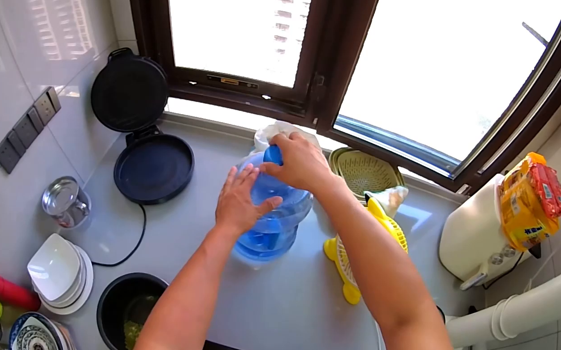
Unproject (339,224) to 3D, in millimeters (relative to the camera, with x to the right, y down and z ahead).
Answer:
(90, 74, 406)

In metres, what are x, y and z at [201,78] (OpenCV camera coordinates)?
(-0.288, -0.369, 0.957)

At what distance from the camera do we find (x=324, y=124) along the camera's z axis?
2.811ft

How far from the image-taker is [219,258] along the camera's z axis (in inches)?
16.33

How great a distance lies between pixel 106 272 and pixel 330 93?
33.61 inches

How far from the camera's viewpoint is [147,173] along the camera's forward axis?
0.84 m

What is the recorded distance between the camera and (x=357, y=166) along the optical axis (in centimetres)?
95.8

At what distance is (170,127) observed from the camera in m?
1.09

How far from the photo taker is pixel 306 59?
82.4 centimetres

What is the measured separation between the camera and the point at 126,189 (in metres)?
0.81

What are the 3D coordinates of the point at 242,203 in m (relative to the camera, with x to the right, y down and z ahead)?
(-0.070, 0.052, 0.505)

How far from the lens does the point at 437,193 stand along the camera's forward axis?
101.9cm

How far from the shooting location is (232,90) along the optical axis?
963 millimetres

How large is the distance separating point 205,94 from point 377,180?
27.39 inches

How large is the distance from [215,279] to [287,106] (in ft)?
2.37
